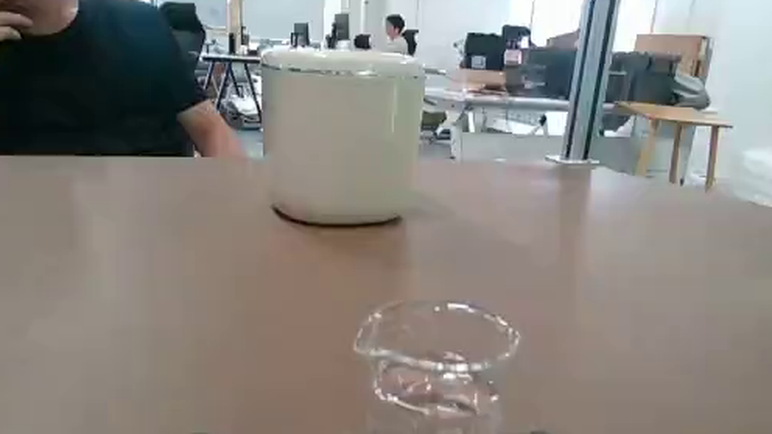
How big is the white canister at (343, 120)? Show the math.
Physical span ≈ 13.6 cm
Opposite edges: (343, 52), (343, 224)
Apparent span = 224 - 52 = 172 px
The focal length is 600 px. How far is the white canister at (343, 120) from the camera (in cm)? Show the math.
Depth = focal length × physical span / apparent span = 600 × 13.6 / 172 = 47.4 cm
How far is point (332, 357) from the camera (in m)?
0.29
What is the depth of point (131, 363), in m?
0.27
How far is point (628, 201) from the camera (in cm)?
69.2
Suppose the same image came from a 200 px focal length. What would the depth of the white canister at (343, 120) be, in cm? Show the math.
Depth = focal length × physical span / apparent span = 200 × 13.6 / 172 = 15.8 cm
